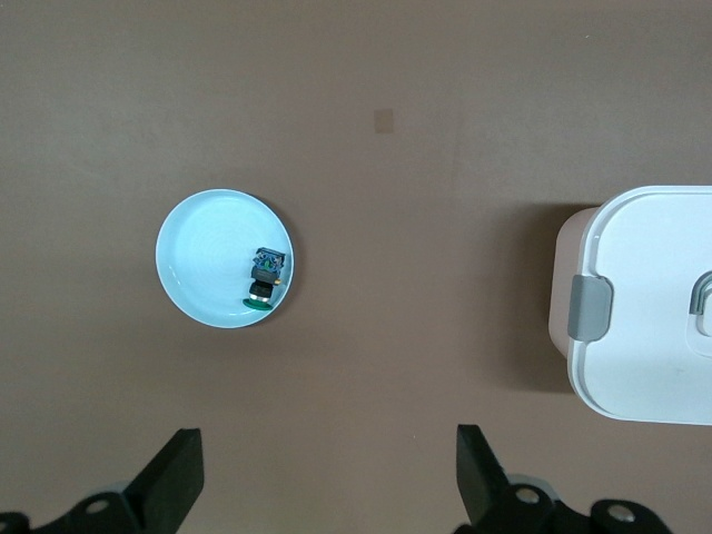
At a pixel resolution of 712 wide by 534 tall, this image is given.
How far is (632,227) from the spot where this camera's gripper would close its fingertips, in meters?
0.370

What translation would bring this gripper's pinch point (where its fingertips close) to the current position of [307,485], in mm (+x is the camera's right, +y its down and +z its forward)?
(-66, 252, 466)

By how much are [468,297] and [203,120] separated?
1.373 ft

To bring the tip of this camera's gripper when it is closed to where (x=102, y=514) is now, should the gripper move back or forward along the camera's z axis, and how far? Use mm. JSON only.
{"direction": "back", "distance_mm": 64}

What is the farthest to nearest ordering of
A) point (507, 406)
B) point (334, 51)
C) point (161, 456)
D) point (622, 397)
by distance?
point (507, 406), point (334, 51), point (622, 397), point (161, 456)

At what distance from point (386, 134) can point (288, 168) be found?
134mm

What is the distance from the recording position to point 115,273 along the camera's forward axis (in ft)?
1.952

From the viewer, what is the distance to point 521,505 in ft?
0.327

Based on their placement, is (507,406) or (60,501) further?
(60,501)

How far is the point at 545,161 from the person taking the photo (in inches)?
21.38

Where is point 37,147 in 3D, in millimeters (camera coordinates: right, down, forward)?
(-432, -167, 573)

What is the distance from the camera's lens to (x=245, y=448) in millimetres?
626

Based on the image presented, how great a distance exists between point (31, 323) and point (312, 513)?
1.614 feet

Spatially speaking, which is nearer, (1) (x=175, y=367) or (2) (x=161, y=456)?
(2) (x=161, y=456)

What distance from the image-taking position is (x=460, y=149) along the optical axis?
546mm

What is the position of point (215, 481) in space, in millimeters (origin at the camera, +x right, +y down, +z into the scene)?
(-215, 311, 637)

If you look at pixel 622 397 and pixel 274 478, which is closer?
pixel 622 397

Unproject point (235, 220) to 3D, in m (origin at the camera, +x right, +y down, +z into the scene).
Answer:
(-0.165, -0.068, 0.572)

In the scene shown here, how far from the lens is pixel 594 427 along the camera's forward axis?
0.594 metres

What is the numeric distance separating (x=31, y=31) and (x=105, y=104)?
124 mm

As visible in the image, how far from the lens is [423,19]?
52.4 centimetres

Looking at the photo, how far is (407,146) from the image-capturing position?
1.800 feet

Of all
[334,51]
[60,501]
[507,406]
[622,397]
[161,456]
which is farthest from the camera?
[60,501]

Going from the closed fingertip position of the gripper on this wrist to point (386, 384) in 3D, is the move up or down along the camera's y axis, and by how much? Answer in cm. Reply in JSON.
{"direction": "down", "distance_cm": 9.4}

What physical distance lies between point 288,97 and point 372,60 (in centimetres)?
11.4

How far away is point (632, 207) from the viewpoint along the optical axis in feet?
1.306

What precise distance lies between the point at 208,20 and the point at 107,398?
54.0cm
